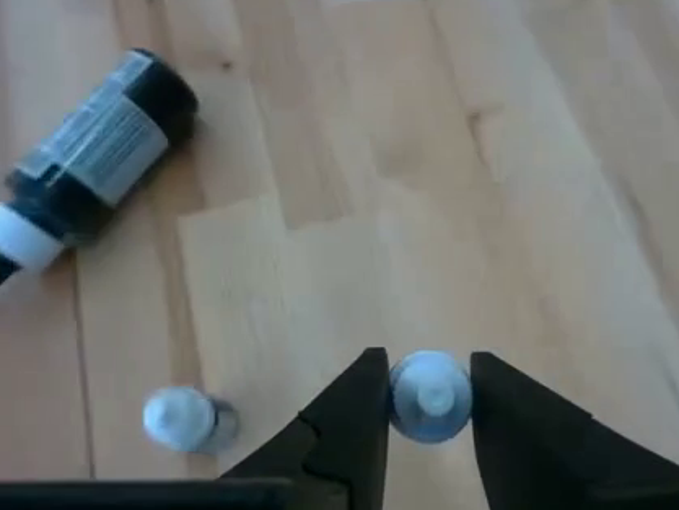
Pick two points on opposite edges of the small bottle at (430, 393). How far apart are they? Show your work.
Real size ≈ 1.7 cm
Edges: (430, 351), (430, 444)
Size in pixels = 444 - 351 = 93 px
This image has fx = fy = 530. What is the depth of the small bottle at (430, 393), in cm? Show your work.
Distance from the camera = focal length · real size / size in pixels = 530 · 1.7 / 93 = 9.7 cm
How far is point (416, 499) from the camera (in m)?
0.172
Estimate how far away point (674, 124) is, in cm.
21.3
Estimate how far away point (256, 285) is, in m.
0.197
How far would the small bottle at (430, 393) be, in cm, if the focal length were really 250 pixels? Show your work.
Distance from the camera = focal length · real size / size in pixels = 250 · 1.7 / 93 = 4.6 cm
